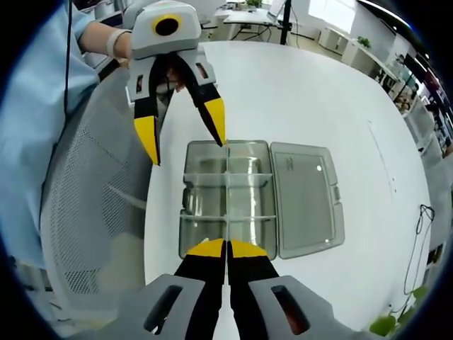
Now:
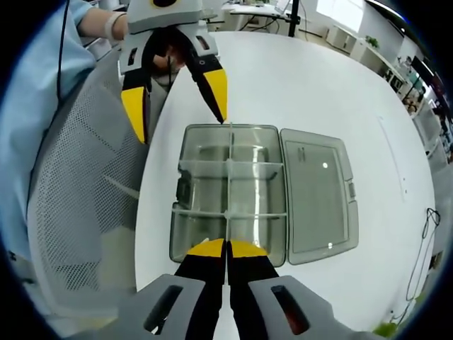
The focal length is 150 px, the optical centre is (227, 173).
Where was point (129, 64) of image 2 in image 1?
[137, 91]
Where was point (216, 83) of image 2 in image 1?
[215, 112]
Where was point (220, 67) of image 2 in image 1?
[218, 96]
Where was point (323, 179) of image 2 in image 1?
[312, 184]
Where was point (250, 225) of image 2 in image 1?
[246, 227]
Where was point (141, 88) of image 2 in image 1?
[152, 117]
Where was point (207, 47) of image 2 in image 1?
[206, 76]
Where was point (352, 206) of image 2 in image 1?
[337, 207]
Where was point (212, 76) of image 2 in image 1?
[212, 105]
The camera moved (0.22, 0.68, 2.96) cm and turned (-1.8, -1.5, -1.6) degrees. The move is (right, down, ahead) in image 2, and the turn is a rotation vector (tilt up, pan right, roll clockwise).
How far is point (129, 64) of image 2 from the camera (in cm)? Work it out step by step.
Match in image 1: (137, 91)
Lens distortion: too large to triangulate
Depth ≈ 8.7 cm
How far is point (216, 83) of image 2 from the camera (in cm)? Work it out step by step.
Match in image 1: (215, 112)
Lens distortion: too large to triangulate
Depth ≈ 10.9 cm
